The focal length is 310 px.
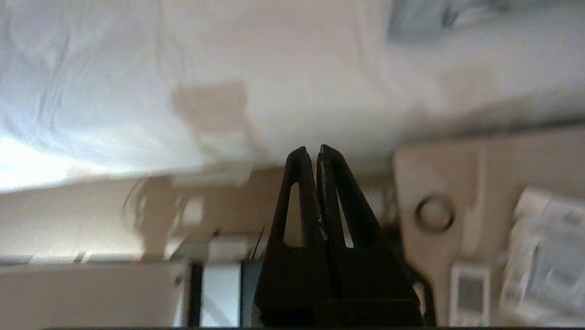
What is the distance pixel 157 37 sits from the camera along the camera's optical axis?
573mm

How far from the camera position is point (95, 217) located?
125.6 cm

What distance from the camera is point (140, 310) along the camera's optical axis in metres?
0.349

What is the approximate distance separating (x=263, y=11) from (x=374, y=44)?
0.673 feet

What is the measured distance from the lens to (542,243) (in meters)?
0.440

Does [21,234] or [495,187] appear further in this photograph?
[21,234]

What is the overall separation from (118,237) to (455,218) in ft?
4.032

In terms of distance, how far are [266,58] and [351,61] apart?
14.5 centimetres

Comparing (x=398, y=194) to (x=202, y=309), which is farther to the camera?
(x=398, y=194)

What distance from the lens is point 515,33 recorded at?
0.448m

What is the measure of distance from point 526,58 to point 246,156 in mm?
509

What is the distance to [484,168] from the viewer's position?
493mm

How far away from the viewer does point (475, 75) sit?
18.32 inches

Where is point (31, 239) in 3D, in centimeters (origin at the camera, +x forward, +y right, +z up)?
(131.3, -113.3, -32.2)

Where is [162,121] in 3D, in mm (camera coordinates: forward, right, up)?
(565, -241, 80)

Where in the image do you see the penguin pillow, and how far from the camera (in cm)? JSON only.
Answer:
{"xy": [445, 14], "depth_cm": 42.2}

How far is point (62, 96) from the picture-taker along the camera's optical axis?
0.598 meters

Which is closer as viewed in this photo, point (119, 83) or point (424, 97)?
point (424, 97)
